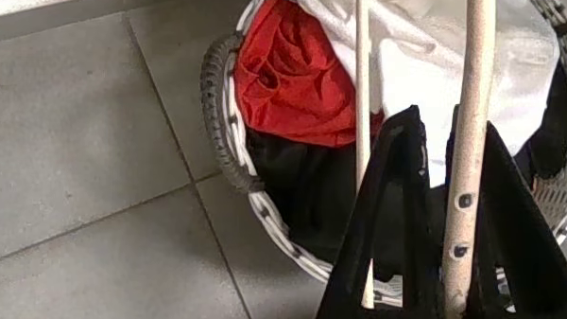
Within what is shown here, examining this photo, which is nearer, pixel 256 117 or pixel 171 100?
pixel 256 117

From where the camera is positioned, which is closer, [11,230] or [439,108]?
[439,108]

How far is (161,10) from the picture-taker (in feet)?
2.711

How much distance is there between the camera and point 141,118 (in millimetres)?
803

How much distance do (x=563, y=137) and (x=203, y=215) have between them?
44.8 cm

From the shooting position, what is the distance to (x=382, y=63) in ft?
1.478

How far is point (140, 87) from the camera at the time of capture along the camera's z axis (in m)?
0.808

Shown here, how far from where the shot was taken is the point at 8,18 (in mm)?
737

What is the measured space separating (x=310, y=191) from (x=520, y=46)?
20.6 centimetres

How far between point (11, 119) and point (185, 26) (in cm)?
23.3

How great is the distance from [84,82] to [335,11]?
0.428 meters

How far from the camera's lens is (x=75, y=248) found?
76.6 centimetres

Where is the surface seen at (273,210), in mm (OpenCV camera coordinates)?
(-5, 41, 504)

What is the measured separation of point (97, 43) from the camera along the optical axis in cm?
80.1

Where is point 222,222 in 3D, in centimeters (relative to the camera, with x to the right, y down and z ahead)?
(-7.2, 8.0, 81.1)

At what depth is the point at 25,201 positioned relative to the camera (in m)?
0.761

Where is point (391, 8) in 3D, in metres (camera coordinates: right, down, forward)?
(0.081, -0.111, 0.448)

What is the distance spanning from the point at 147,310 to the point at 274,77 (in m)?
0.395

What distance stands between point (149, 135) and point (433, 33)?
45.5 cm

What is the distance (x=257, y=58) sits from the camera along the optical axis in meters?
0.502
